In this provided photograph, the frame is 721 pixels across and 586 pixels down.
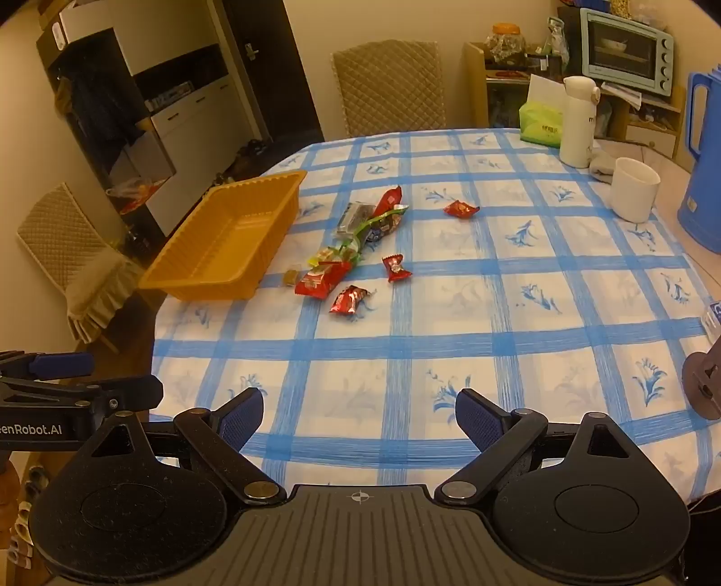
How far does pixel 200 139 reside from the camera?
225.0 cm

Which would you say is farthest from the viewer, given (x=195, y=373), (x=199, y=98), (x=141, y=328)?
(x=199, y=98)

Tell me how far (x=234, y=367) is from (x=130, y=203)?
7.531 ft

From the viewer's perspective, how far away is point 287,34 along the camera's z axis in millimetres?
2255

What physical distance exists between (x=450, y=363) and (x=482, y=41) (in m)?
1.453

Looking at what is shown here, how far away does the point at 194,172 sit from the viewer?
225.4cm

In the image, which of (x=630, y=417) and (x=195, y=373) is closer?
(x=630, y=417)

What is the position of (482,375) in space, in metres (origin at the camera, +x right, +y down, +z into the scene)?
(0.121, 0.063, 0.315)

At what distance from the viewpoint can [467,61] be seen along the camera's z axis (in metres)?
1.065

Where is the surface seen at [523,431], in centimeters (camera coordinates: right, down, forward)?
(4.2, 3.1, 7.6)

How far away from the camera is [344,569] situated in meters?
0.038

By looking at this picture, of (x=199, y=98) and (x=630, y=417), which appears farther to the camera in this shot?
(x=199, y=98)

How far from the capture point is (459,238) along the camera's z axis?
1.475 ft

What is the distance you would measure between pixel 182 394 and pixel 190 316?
13.6 centimetres

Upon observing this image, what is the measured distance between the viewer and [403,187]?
56.5cm

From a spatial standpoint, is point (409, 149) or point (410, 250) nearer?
point (410, 250)

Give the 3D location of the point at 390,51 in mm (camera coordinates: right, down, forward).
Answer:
(120, -1016, 1026)

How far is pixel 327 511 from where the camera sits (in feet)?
0.169

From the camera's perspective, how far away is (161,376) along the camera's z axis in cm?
40.2

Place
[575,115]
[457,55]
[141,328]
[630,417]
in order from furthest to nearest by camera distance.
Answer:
[141,328], [457,55], [575,115], [630,417]

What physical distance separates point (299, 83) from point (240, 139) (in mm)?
789

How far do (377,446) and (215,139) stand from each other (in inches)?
117.16

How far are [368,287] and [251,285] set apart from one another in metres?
0.163
